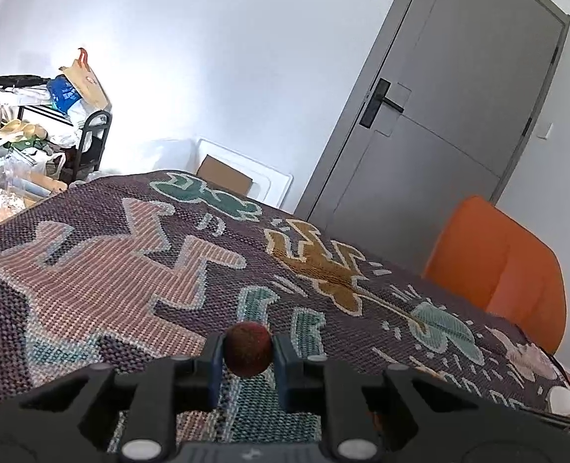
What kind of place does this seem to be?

An indoor room with a closed door

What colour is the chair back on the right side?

The chair back is orange.

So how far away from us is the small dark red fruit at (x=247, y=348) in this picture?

Approx. 0.13 m

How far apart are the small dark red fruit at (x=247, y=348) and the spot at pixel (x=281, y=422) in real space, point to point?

Approx. 0.07 m

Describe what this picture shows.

A black gripper is near a small round object, in front of a surface covered in patterned fabric, with a chair back, a door and a cluttered area behind it.

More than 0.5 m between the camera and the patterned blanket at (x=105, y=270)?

No

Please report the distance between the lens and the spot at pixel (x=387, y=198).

Approx. 1.69 m

